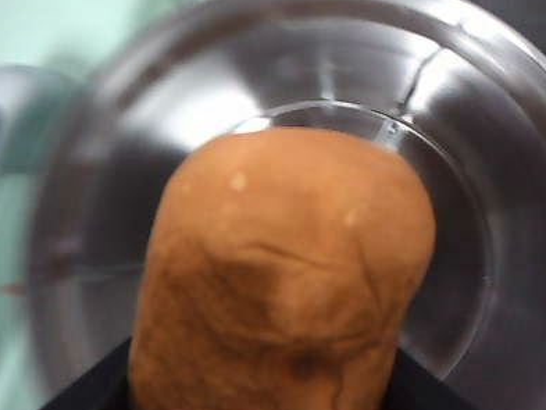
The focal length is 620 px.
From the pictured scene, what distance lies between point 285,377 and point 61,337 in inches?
3.80

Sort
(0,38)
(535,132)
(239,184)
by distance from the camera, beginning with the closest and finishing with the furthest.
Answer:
(239,184), (535,132), (0,38)

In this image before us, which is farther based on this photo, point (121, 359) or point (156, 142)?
point (156, 142)

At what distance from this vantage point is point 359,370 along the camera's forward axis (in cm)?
9.3

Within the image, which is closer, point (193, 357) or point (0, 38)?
point (193, 357)

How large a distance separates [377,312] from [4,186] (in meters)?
0.140

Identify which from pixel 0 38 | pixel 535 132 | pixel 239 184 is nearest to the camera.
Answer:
pixel 239 184

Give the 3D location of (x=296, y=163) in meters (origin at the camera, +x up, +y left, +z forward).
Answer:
(0.006, -0.003, 0.093)

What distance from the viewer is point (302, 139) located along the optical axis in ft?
0.315

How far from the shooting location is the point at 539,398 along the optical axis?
153mm

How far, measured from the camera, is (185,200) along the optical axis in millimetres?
94

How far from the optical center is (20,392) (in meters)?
0.234

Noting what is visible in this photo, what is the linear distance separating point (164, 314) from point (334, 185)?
3.2 cm

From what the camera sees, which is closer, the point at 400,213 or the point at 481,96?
the point at 400,213

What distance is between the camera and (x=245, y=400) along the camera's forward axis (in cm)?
9.1

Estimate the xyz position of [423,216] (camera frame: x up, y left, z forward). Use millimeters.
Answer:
(-2, -23, 98)

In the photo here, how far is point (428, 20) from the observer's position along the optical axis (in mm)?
149

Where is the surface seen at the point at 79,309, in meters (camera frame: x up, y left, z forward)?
(-0.028, 0.052, 0.168)

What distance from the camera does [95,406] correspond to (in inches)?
3.62

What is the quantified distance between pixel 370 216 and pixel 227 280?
0.023 meters

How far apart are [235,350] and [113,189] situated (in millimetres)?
88

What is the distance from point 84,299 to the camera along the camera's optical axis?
0.168 m

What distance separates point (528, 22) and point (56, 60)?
20.3 centimetres
